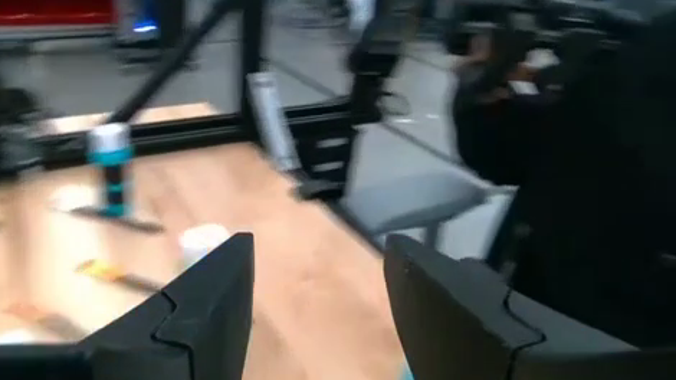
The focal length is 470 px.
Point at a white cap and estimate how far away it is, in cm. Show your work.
Location: (108, 137)
Opposite edges: (89, 138), (128, 138)
Size in pixels = 128 - 89 = 39 px
Physical size ≈ 3.9 cm
Distance from the camera = focal length * physical size / size in pixels = 470 * 3.9 / 39 = 47.0 cm
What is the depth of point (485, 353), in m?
0.064
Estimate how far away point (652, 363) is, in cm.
3.9
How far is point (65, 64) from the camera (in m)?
3.836
